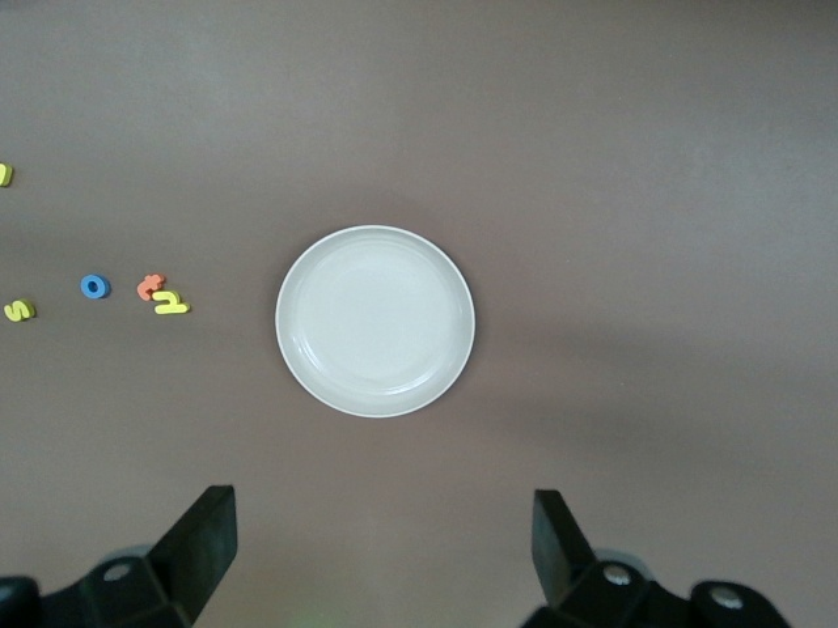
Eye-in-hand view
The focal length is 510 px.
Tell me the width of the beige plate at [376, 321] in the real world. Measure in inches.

roughly 7.9 in

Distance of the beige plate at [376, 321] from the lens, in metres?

roughly 0.525 m

